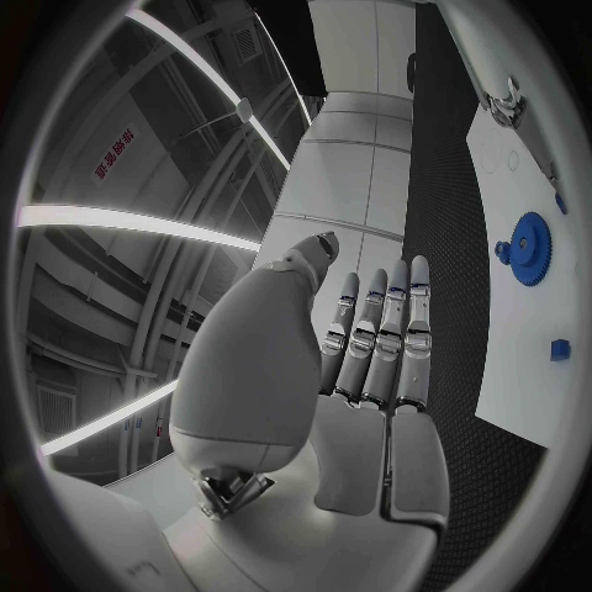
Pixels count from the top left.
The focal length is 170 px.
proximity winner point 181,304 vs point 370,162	point 370,162
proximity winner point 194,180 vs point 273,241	point 273,241
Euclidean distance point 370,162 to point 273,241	1.2 metres
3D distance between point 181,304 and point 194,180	1.5 metres
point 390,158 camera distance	1.3 metres
